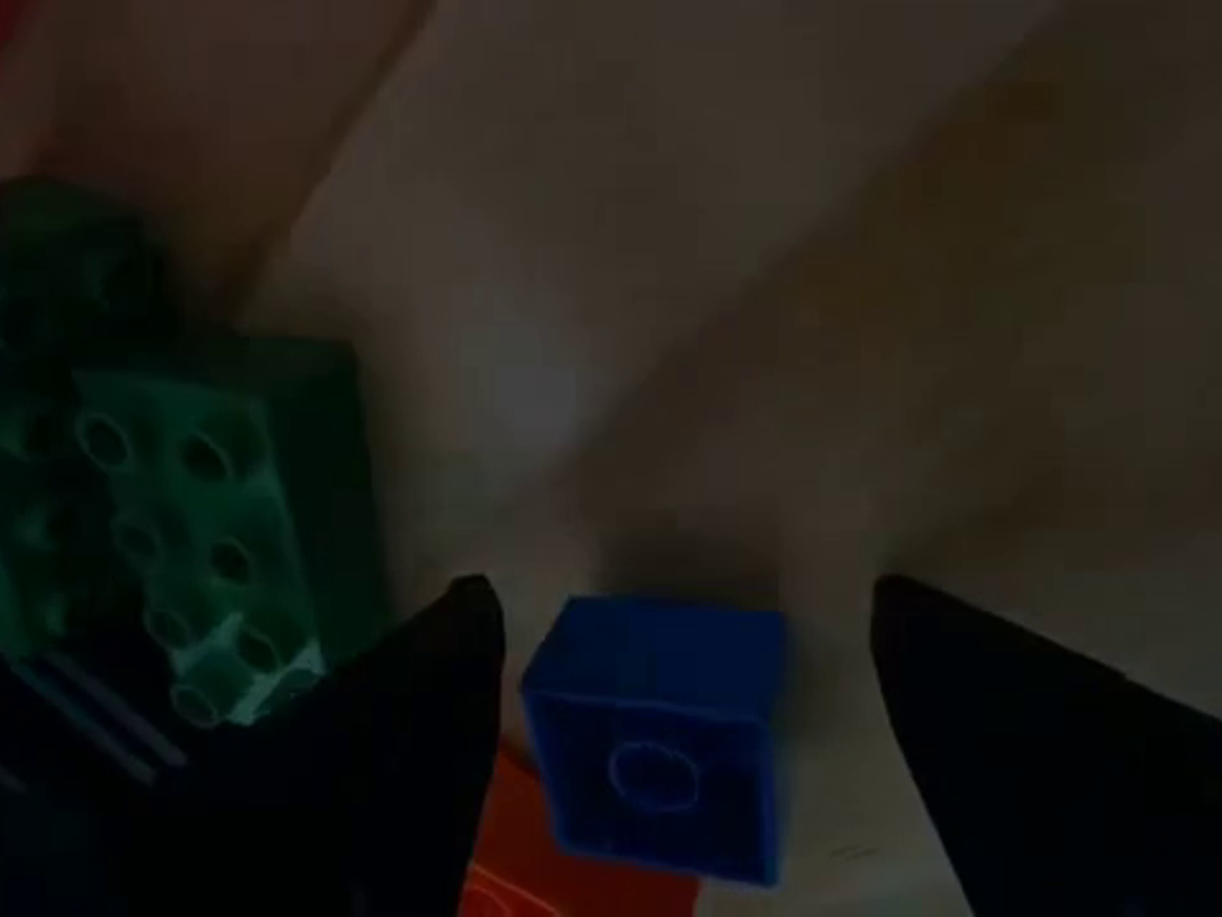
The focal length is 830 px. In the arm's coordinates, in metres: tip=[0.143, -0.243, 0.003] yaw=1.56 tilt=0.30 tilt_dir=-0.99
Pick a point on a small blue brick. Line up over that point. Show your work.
Small blue brick: pixel (653, 678)
Going straight down, the gripper lands at: (709, 569)
Error right in the picture: about -0.005 m
Error up in the picture: about -0.010 m
Picture right, in the arm's axes = (cos(yaw), sin(yaw)) = (cos(1.56), sin(1.56)) = (0.011, 1.000)
Picture up, in the arm's axes = (-sin(yaw), cos(yaw)) = (-1.000, 0.011)
Move = error right * picture right + error up * picture up = -0.005 * (0.011, 1.000) + (-0.010) * (-1.000, 0.011) = (0.010, -0.005) m
New position = tip + move = (0.143, -0.243) + (0.010, -0.005) = (0.153, -0.248) m
Length of the move = sqrt(0.010^2 + (-0.005)^2) = 0.011 m
Lined up before moving (within 0.02 m)? 0.011 < 0.02, so yes
